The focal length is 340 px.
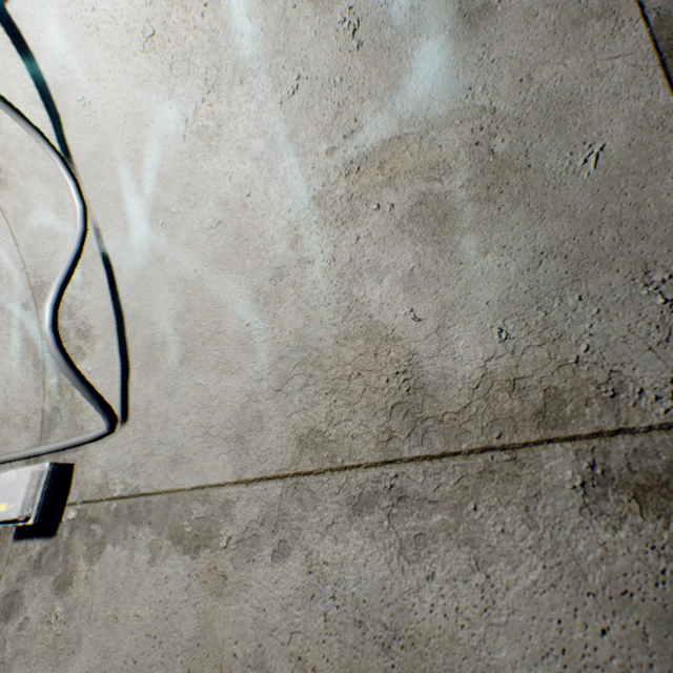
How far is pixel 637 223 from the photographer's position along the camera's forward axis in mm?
776

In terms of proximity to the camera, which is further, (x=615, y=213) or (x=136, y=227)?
(x=136, y=227)

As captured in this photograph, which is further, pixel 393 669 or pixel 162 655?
pixel 162 655

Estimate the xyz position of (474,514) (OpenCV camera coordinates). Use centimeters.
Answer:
(30, 39, 74)

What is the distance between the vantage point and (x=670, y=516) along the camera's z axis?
0.61 meters

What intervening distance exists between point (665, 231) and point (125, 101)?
1.81 metres

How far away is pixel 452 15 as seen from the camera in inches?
37.2

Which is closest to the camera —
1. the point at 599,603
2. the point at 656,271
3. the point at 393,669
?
the point at 599,603

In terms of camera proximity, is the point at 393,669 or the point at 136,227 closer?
the point at 393,669

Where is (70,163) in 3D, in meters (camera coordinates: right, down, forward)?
(-1.17, -0.76, 1.48)

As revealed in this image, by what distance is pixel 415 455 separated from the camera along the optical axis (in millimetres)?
844

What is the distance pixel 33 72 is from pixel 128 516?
1.82 m

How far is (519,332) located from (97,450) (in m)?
1.61

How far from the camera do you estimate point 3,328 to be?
1.82m

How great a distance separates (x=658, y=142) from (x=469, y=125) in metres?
0.43

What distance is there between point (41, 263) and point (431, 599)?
2.12 meters

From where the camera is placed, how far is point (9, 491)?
4.31 feet

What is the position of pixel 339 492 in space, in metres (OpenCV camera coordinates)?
(0.01, 0.41, 0.89)

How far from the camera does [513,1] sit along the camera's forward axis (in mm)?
893

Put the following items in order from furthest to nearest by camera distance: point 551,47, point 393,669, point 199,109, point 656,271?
1. point 199,109
2. point 551,47
3. point 656,271
4. point 393,669

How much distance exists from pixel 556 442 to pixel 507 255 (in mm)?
469

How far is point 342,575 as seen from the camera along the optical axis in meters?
0.80

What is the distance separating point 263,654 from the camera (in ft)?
2.62
